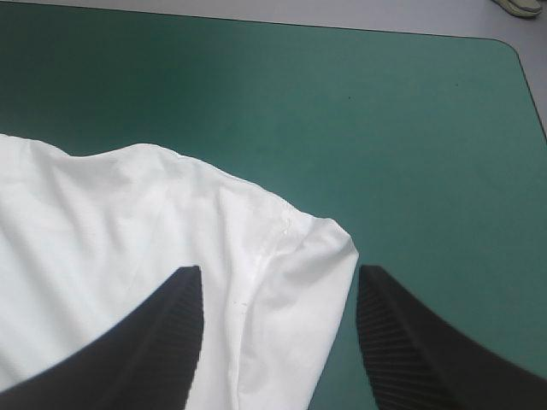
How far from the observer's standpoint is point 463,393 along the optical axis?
62 millimetres

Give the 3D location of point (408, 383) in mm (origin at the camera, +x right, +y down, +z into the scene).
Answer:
(26, 38, 82)

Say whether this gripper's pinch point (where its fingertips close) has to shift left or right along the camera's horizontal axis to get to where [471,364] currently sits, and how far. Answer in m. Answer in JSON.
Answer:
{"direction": "right", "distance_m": 0.032}

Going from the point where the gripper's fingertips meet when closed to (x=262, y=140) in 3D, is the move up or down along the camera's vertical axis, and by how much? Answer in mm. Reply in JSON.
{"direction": "up", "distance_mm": 84}

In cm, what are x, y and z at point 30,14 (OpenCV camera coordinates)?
(-35.9, -25.2, 63.1)

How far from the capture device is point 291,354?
1.121 feet

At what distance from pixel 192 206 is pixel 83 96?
0.735 feet

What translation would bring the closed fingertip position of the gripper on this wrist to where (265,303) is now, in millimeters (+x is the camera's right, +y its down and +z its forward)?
(-7, 68, 235)

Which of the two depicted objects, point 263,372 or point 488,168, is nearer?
point 263,372

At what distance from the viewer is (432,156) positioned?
48.0 centimetres

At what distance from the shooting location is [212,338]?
0.356 m

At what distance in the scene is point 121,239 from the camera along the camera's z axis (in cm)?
40.1

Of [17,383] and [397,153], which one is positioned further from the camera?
[397,153]

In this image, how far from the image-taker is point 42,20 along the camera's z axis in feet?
2.044

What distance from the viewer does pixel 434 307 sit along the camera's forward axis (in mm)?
377

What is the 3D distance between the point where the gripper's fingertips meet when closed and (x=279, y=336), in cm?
24.4

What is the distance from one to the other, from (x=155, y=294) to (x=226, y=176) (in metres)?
0.358

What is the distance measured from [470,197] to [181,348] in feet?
1.370

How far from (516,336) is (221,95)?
403 millimetres

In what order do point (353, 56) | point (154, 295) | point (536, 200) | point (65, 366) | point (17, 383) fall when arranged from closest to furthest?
point (65, 366) < point (154, 295) < point (17, 383) < point (536, 200) < point (353, 56)

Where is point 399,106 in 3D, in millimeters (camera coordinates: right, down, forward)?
(158, -98, 526)

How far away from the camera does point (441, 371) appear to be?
70 millimetres

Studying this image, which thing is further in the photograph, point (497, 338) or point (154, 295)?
point (497, 338)

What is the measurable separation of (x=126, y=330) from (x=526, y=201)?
0.466 meters

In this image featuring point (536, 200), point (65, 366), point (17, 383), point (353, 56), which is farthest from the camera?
point (353, 56)

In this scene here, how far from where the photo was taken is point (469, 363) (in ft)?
0.236

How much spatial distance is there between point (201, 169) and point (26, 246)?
0.180 meters
